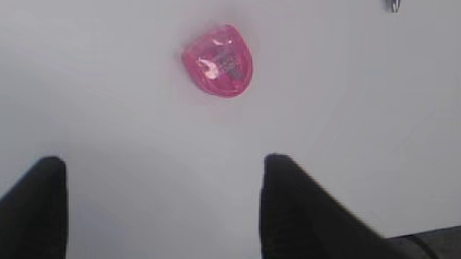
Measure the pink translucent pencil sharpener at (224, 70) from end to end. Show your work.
Real size ≈ 4.0 cm
Edge pixels: (204, 35), (238, 94)
Size in pixels = sqrt((238 - 204)^2 + (94 - 35)^2) = 68 px
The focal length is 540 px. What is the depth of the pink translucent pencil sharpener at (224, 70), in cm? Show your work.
Distance = focal length * real size / size in pixels = 540 * 4.0 / 68 = 31.8 cm
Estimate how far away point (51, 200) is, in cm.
10.3
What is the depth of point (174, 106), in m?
0.328
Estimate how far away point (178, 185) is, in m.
0.331
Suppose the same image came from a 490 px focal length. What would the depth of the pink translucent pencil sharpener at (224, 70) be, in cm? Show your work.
Distance = focal length * real size / size in pixels = 490 * 4.0 / 68 = 28.8 cm
